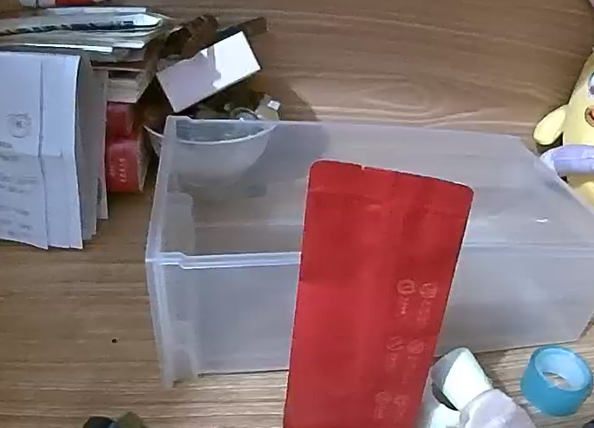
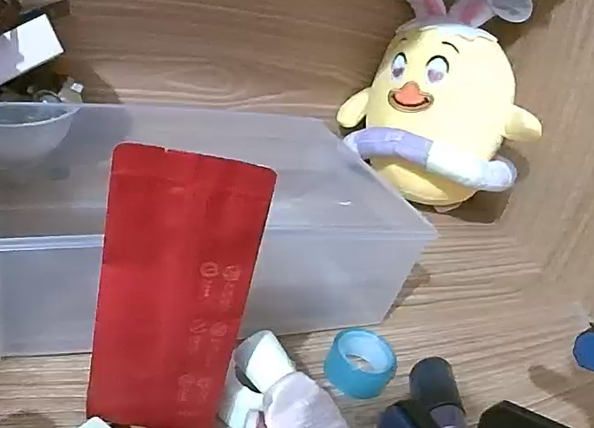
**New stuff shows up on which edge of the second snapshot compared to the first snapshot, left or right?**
Right.

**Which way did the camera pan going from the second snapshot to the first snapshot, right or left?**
Left.

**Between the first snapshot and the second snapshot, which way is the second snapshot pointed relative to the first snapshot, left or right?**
Right.

